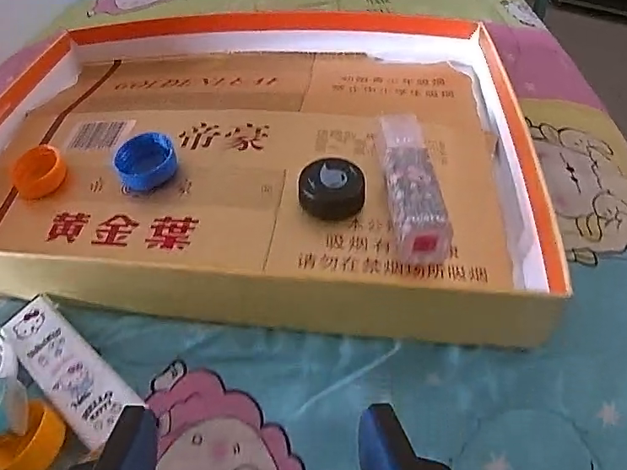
The blue cap located at (145, 160) is fixed in place; which horizontal direction should the worktop located at (561, 453) be shifted to reach it?
Answer:
left
From the camera's point of view, does the orange cap located at (40, 172) need to move closer or farther to get to the worktop located at (561, 453)?
Answer:
closer
Pretend the robot grabs the shallow cardboard tray located at (529, 192) and brings it to the orange cap located at (40, 172). Does the gripper carry it left or right in the frame?
Answer:
left
If the robot picked up the shallow cardboard tray located at (529, 192) and carried it over to the worktop located at (561, 453), would it move up or down in the image?
Answer:
down
Considering only the image's vertical axis, to reach the worktop located at (561, 453), which way does the black cap located at (332, 191) need to move?
Answer:
down
The shallow cardboard tray located at (529, 192) is fixed in place; which horizontal direction should the black cap located at (332, 191) be shifted to reach it?
Answer:
right
Does moving the worktop located at (561, 453) to where the blue cap located at (145, 160) is mean moving it farther from the camera or closer to the camera?
Answer:
farther
Considering the gripper fingers open to 5 centimeters, is the blue cap located at (145, 160) too wide to fit between them? Answer yes or no.
Answer:
no
